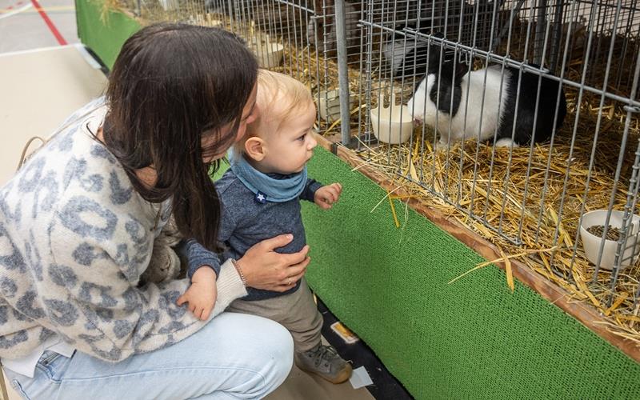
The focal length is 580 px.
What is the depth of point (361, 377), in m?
1.55
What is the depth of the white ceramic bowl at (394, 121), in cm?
149.5
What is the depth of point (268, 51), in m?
2.21
